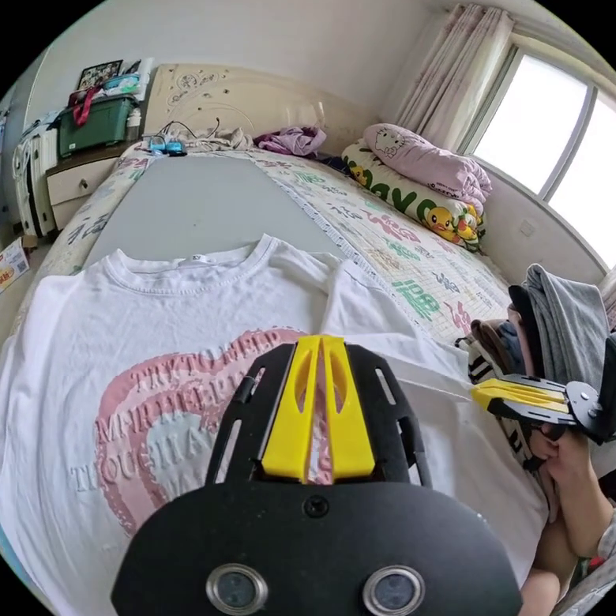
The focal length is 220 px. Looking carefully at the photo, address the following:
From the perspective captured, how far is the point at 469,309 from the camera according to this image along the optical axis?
48.6 cm

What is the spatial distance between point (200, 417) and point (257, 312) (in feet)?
0.45

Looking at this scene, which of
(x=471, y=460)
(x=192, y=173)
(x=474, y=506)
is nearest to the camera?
(x=474, y=506)

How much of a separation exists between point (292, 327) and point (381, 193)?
1238 mm

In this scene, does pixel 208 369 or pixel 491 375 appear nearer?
pixel 208 369

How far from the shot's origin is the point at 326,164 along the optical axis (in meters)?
1.54

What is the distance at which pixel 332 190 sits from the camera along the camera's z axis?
91.3cm

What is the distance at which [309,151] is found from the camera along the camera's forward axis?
147.1cm

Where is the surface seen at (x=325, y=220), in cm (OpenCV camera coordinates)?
(4.5, -23.3, 56.9)

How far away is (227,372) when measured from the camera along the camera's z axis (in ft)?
0.64

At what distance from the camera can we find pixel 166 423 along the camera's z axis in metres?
0.14

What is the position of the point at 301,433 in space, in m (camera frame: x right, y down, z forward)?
(-0.003, 0.042, 0.066)

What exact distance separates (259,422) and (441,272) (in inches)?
26.73

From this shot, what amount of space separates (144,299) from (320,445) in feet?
0.83

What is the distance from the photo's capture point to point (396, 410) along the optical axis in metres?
0.07

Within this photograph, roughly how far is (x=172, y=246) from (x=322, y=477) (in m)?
0.37

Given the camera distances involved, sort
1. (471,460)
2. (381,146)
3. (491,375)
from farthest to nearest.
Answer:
(381,146) > (491,375) > (471,460)

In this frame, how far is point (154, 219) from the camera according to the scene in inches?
14.53

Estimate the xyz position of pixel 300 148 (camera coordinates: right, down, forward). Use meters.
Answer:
(-0.072, -1.189, 1.431)

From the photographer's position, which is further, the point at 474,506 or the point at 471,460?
the point at 471,460

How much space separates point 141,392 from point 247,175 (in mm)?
813

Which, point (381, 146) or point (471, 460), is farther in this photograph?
point (381, 146)

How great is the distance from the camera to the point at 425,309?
41.3 centimetres
